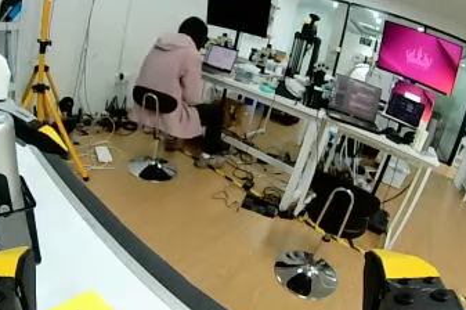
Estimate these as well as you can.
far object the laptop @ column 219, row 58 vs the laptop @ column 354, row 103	laptop @ column 219, row 58
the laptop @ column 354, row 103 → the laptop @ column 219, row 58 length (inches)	42.4
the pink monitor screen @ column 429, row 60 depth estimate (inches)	57.6
